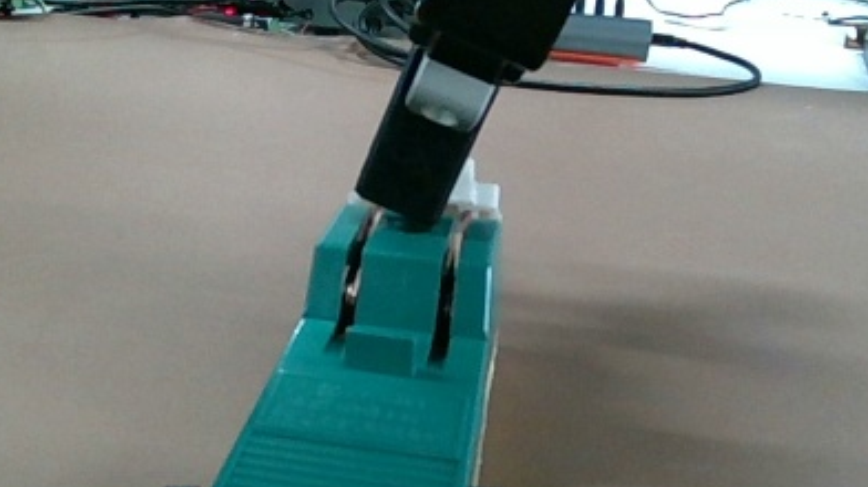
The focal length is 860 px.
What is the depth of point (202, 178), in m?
0.368
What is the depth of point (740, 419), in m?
0.226
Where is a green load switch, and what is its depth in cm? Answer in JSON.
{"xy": [353, 479], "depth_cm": 15.1}
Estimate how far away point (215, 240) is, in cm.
31.2
